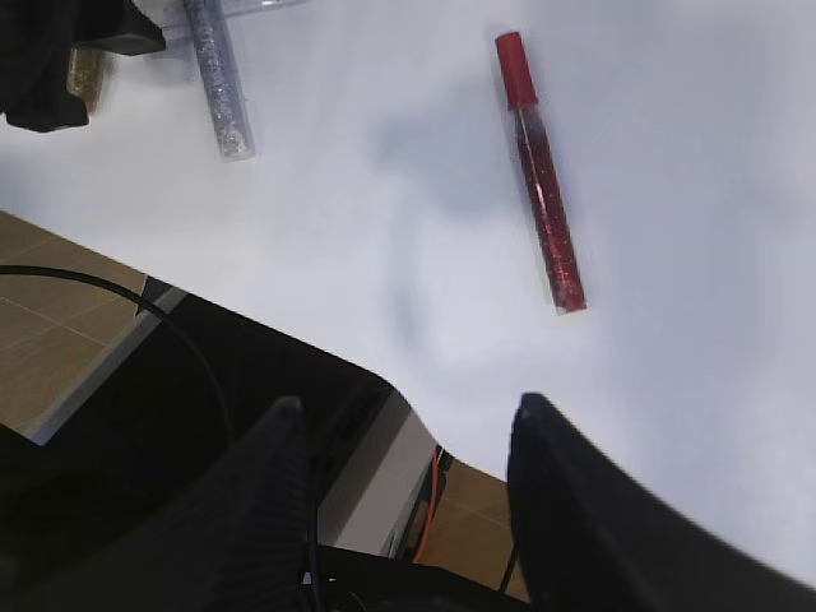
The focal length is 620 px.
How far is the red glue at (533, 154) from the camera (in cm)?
28.0
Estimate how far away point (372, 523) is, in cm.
75.1
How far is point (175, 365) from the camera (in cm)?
65.7
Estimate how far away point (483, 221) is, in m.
0.30
